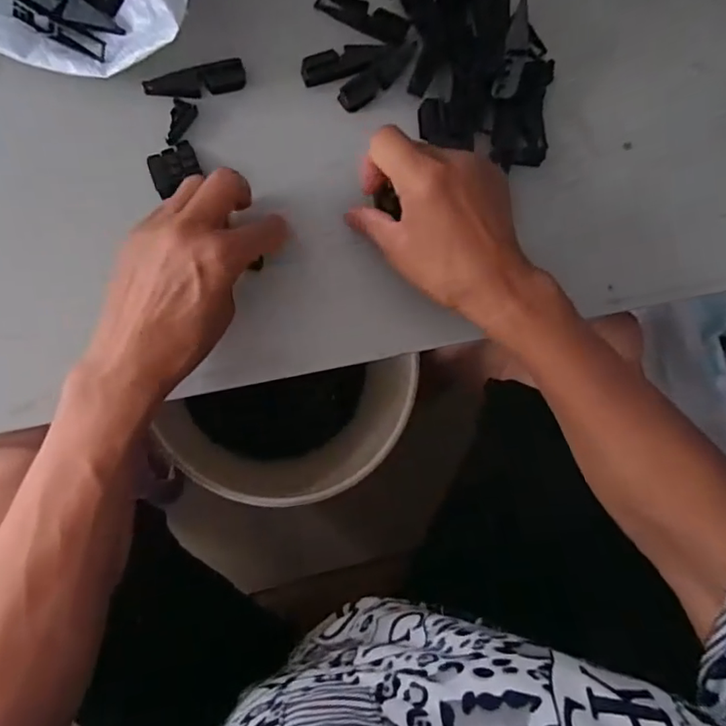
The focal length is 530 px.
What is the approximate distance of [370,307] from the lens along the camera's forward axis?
0.360 m

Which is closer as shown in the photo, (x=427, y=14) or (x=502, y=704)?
(x=502, y=704)

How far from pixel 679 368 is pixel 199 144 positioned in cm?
60.5

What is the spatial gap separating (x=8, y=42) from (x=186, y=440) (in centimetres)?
54.8

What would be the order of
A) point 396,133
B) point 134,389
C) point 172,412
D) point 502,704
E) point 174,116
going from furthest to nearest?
1. point 172,412
2. point 174,116
3. point 396,133
4. point 134,389
5. point 502,704

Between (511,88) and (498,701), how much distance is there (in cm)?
34.4

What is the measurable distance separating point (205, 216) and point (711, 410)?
24.72 inches

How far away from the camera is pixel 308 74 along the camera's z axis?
34.4 cm

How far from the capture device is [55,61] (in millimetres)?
294

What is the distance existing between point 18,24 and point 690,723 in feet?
1.593

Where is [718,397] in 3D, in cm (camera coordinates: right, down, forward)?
(39.5, 3.5, 64.3)

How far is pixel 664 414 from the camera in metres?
0.315

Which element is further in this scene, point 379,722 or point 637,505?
point 637,505

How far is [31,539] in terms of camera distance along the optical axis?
25.2cm

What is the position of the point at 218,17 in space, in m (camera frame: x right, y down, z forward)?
(-0.100, -0.239, 0.340)

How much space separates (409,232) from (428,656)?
0.220 m

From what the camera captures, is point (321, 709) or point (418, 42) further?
point (418, 42)

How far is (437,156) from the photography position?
0.921 ft

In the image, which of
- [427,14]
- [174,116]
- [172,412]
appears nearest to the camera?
[174,116]

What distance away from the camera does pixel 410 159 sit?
0.277 m

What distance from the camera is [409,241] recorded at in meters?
0.300

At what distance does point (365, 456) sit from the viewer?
59.9 cm

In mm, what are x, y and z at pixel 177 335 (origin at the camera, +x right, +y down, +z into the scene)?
(-96, -15, 263)
